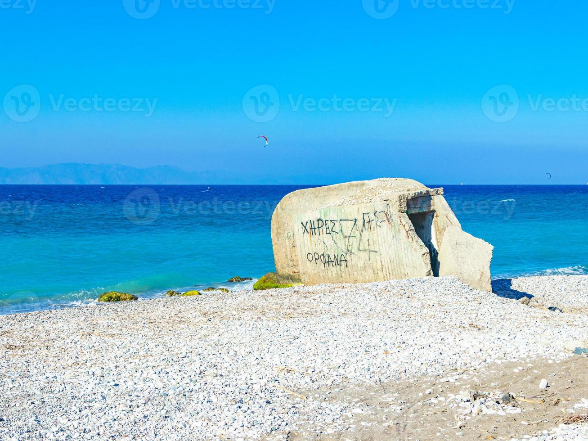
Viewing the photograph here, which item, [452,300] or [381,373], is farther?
[452,300]

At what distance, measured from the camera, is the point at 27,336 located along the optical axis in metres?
8.88

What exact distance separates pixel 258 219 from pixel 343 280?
26.4 meters

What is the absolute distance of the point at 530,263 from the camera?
21391mm

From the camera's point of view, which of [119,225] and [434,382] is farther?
[119,225]

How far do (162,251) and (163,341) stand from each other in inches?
659

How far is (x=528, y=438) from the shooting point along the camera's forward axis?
15.5ft

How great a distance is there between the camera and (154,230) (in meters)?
32.4

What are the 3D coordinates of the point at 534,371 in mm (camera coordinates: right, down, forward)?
(2732, 1712, 6459)

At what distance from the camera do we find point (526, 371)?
6459 mm

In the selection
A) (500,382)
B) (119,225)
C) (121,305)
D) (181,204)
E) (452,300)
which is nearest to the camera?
(500,382)

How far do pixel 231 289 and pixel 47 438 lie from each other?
11706 mm

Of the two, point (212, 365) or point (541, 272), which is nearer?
point (212, 365)

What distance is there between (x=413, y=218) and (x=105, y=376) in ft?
31.1

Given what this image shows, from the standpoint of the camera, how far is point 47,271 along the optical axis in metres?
19.5

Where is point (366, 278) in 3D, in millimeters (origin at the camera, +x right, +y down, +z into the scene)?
(1668, 1332, 13068)

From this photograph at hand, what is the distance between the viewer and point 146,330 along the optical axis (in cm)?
915

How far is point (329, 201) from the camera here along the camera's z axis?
46.4ft

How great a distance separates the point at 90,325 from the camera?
964cm

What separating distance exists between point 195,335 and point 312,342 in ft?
6.21

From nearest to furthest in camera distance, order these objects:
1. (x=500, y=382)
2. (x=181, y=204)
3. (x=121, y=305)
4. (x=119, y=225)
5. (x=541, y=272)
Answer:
(x=500, y=382), (x=121, y=305), (x=541, y=272), (x=119, y=225), (x=181, y=204)

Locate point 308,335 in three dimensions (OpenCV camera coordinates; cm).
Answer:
(21, 168, 827)

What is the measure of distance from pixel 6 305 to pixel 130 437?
447 inches
